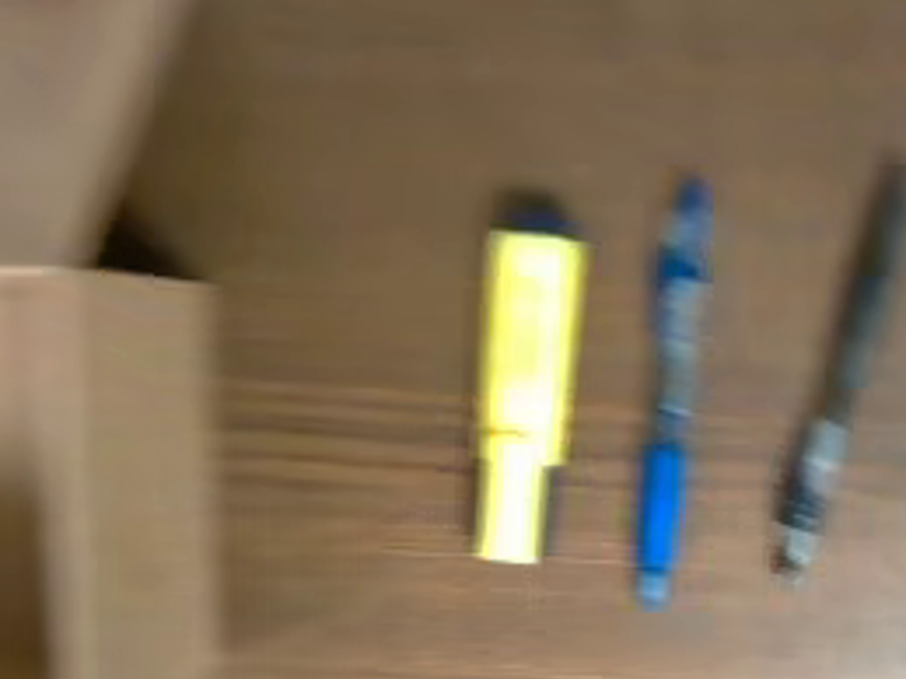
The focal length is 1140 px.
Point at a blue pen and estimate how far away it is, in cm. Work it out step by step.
Location: (683, 253)
Edges: (658, 607), (689, 178)
Apparent size = √((689 - 658)² + (607 - 178)²) = 430 px
Real size ≈ 14.6 cm
Distance = focal length × real size / apparent size = 1140 × 14.6 / 430 = 38.7 cm
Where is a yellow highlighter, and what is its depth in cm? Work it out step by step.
Location: (536, 260)
Edges: (518, 562), (540, 203)
Apparent size = √((540 - 518)² + (562 - 203)²) = 360 px
Real size ≈ 12.1 cm
Distance = focal length × real size / apparent size = 1140 × 12.1 / 360 = 38.3 cm
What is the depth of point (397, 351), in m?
0.392
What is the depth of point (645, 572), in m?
0.393
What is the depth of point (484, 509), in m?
0.393
